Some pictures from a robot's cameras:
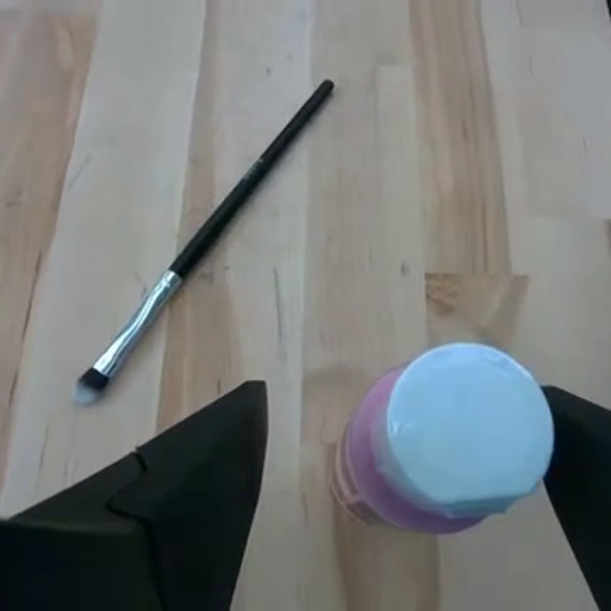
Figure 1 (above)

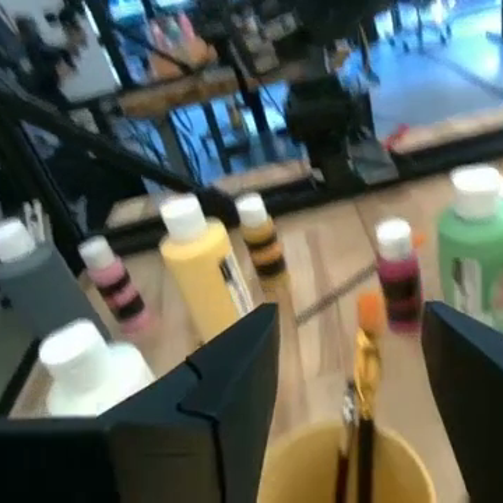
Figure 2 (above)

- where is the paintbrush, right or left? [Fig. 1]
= left
